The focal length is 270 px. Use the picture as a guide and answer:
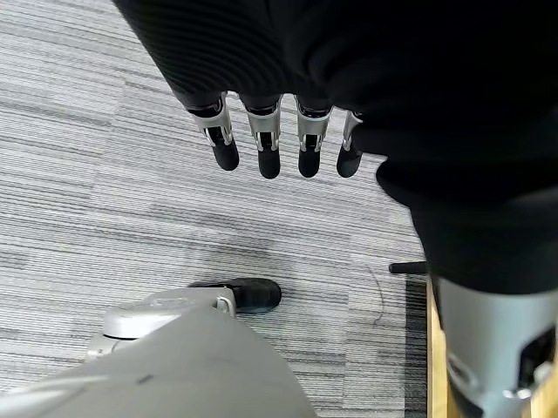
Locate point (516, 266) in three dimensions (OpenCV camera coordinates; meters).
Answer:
(0.048, 0.009, 0.056)

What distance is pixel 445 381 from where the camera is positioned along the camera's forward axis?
0.469 meters

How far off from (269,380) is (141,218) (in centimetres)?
47.1

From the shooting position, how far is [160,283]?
507 millimetres

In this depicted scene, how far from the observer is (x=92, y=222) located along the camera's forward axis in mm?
505

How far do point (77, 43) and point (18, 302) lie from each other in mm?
511

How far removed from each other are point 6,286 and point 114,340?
0.413m

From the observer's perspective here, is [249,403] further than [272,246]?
No

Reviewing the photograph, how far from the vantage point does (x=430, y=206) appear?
2.38 inches

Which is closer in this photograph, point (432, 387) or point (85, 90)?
point (432, 387)

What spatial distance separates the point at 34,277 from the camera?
47.3 cm

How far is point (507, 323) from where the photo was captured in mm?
63

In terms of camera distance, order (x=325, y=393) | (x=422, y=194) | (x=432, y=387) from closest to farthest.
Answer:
(x=422, y=194) → (x=432, y=387) → (x=325, y=393)

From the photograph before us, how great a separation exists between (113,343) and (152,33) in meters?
0.231

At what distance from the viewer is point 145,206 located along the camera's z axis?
525 mm

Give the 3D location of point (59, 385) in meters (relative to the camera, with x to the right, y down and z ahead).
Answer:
(-0.078, 0.056, 0.094)

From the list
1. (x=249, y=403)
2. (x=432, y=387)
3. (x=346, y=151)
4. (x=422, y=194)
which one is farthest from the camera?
(x=432, y=387)

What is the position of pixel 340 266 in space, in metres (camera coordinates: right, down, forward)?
(0.118, 0.088, 0.581)

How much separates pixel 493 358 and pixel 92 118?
0.674 m

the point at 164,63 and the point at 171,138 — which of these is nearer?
the point at 164,63

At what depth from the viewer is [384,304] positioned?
0.588 m

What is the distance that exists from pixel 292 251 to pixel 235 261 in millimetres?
117

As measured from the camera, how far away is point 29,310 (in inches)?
18.19
